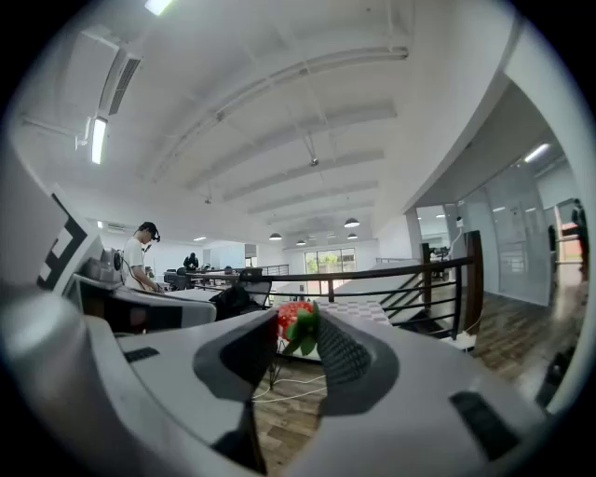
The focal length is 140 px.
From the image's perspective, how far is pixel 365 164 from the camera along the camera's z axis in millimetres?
3499

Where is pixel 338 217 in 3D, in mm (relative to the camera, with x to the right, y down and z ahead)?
(1851, -1072, 6627)

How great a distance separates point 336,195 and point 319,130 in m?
2.916

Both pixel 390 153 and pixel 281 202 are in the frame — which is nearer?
pixel 390 153

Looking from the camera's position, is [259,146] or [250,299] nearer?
[250,299]

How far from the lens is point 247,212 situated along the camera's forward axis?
597.7 cm

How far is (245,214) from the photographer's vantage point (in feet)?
19.779

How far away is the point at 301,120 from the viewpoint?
2.175 metres

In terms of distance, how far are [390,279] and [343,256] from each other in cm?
436.7

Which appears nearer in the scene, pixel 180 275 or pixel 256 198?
pixel 180 275

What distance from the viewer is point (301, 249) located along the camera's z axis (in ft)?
24.311

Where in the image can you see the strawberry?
(296, 322)

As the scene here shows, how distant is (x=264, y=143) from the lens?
261.3 cm

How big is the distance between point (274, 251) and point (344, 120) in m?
6.206

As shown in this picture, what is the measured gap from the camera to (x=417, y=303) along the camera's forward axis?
212.6cm

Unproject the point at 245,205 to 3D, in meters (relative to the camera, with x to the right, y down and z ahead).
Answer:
(-2.249, -1.411, 5.497)

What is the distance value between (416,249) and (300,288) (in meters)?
6.614

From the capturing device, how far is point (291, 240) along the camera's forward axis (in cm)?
729.1
